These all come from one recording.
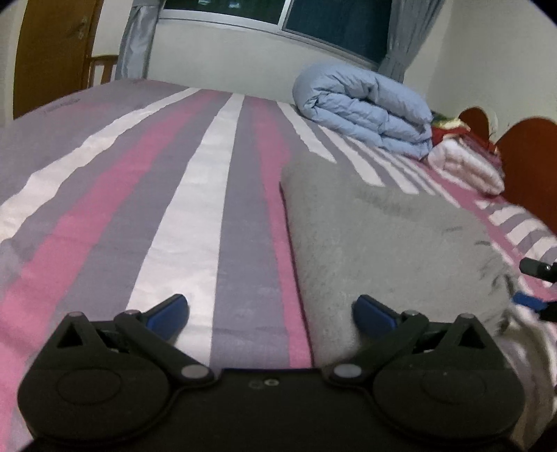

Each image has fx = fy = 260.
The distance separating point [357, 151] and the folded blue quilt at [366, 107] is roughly 0.310 meters.
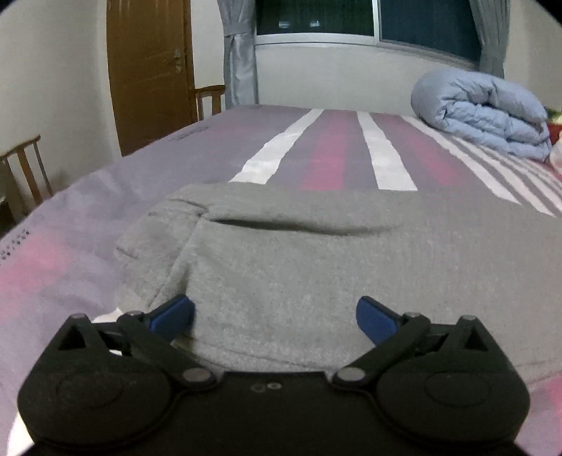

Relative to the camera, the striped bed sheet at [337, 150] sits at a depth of 0.446 meters.
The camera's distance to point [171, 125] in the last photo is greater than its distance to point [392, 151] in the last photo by 1.239 meters.
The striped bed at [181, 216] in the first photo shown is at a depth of 0.221 meters.
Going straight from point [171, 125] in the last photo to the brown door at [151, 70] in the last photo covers 0.477 meters.
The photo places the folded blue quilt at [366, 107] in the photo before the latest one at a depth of 0.796 meters.
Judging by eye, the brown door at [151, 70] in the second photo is 1.461 meters from the camera.
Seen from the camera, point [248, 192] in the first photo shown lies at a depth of 0.288 meters.
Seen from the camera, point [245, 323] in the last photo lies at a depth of 0.131 meters.
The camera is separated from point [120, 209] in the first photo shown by 0.202 meters.
